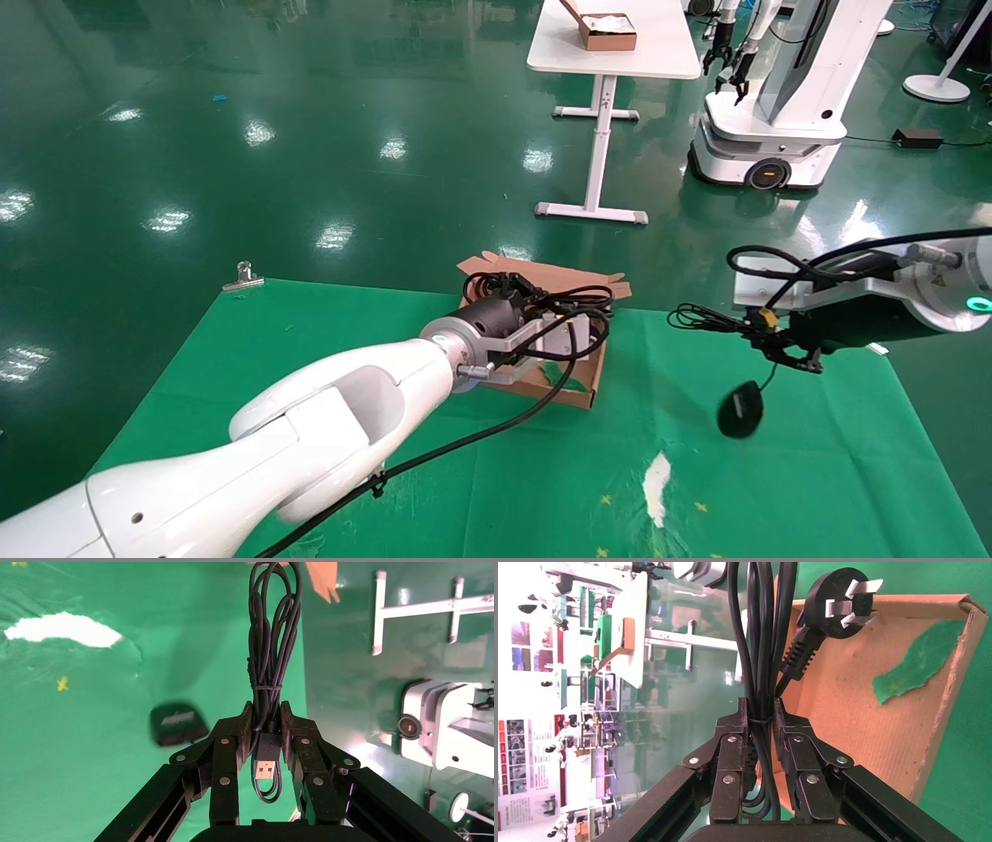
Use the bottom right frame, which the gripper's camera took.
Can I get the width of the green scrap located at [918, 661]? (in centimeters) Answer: Roughly 3.4 centimeters.
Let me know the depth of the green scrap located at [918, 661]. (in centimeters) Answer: Roughly 23.9 centimeters.
